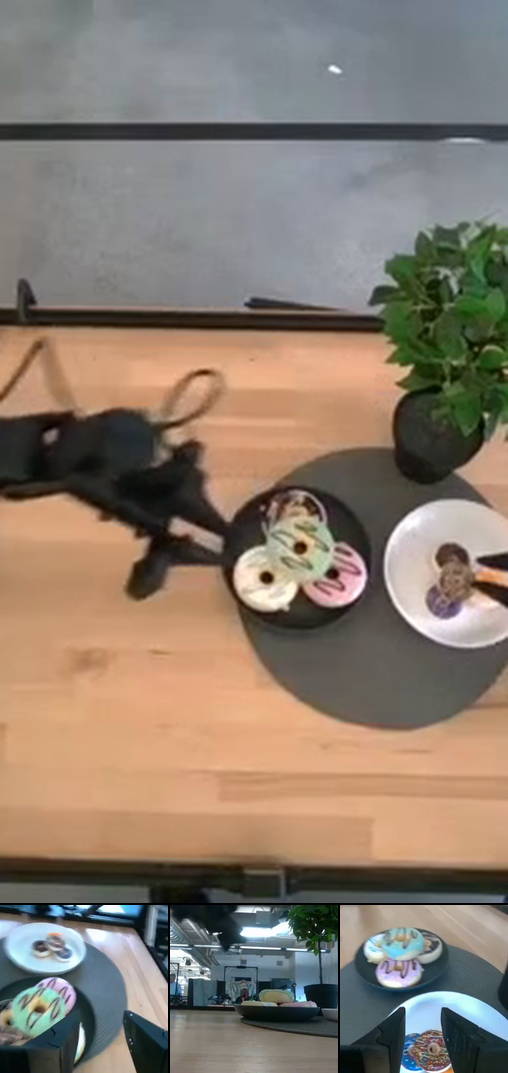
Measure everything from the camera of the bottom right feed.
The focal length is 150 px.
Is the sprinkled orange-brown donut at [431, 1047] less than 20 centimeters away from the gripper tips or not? yes
